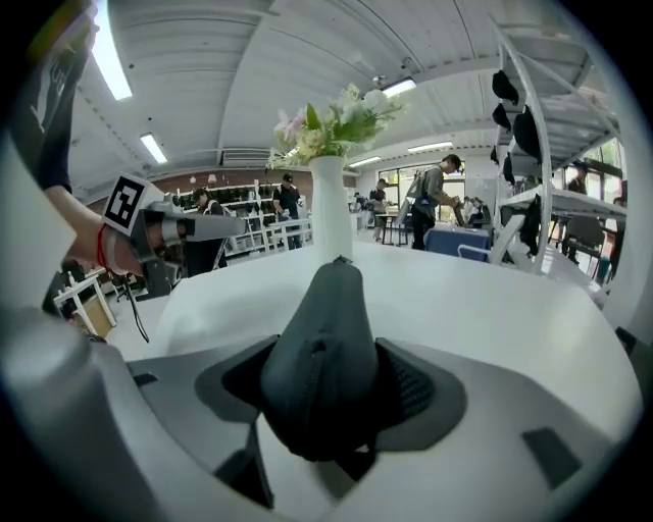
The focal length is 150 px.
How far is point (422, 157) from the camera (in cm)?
417.5
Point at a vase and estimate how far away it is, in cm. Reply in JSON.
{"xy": [332, 227], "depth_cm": 30.9}
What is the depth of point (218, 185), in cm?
334.0
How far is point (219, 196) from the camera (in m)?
3.269
